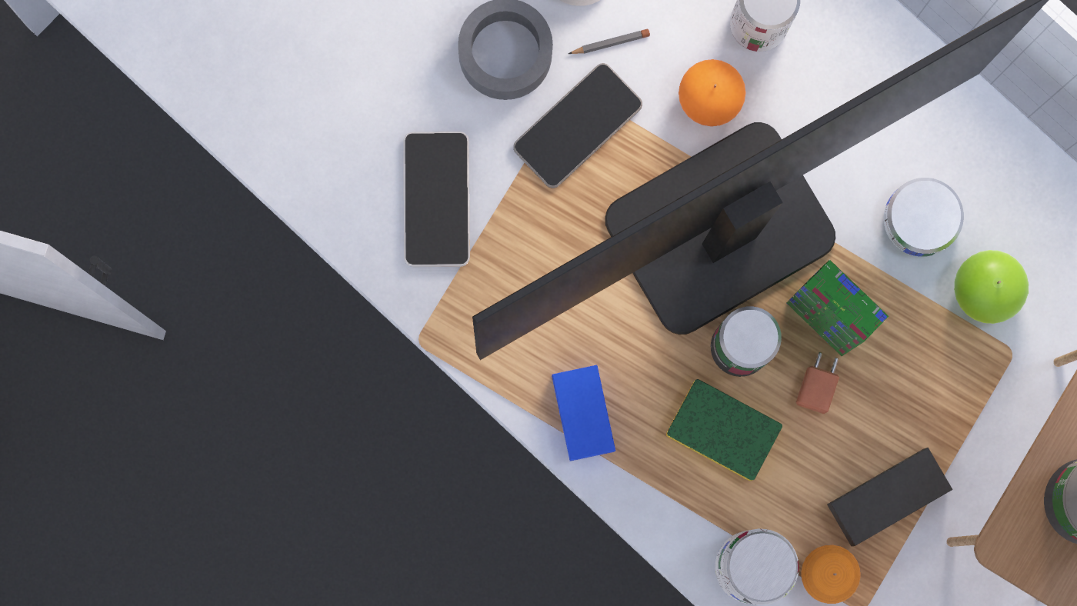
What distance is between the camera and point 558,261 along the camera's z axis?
2.789 metres

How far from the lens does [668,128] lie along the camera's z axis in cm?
281.0

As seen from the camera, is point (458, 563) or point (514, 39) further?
point (458, 563)

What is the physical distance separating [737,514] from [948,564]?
23.9cm

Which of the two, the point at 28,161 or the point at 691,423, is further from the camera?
the point at 28,161

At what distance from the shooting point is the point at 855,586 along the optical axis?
270.9cm

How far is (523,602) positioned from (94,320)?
749 mm

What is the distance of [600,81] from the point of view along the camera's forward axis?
2804 mm

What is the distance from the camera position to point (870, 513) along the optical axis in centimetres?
273.1

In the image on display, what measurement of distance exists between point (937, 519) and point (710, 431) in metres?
0.271

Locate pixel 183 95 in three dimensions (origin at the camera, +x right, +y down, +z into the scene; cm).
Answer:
(-39.7, -23.2, 280.6)

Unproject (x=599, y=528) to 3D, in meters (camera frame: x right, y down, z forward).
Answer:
(0.089, 0.328, 3.641)

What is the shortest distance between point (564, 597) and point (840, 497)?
96.7 cm

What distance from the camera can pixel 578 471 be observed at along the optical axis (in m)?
2.766

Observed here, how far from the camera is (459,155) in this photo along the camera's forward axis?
109.92 inches

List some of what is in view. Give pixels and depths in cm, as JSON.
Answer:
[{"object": "can", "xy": [923, 217], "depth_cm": 276.7}, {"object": "plug", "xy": [818, 387], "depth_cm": 275.3}]

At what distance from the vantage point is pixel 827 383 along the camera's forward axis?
275.4cm

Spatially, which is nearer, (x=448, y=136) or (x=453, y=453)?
(x=448, y=136)
